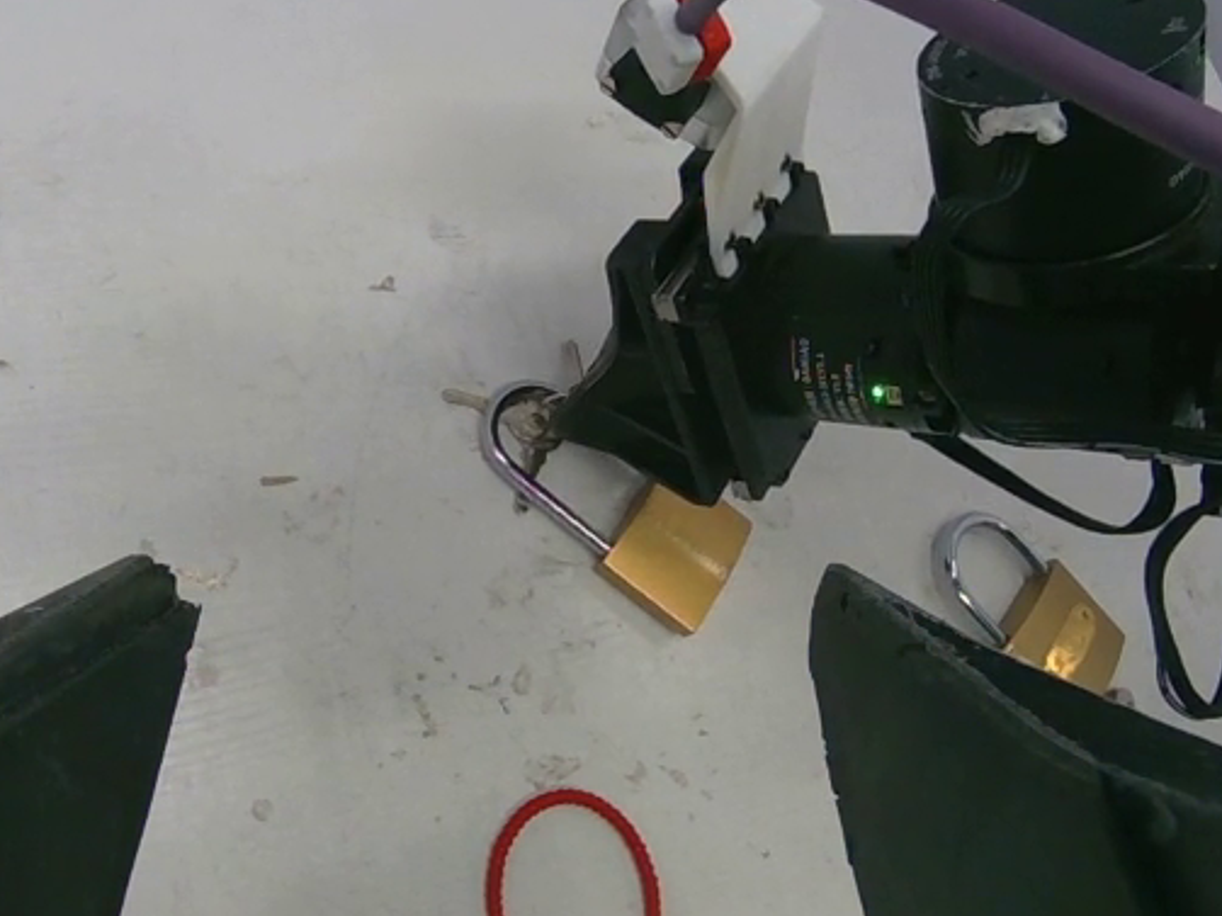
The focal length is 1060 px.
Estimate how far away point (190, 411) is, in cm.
36.5
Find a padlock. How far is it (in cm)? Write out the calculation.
Location: (1055, 630)
Edge pixels: (948, 524), (1109, 685)
Apparent size = √((1109 − 948)² + (685 − 524)²) = 228 px
Actual size ≈ 10.2 cm
Distance from the camera = focal length × actual size / apparent size = 1060 × 10.2 / 228 = 47.4 cm
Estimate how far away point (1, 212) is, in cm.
36.3
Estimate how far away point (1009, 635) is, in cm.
46.4
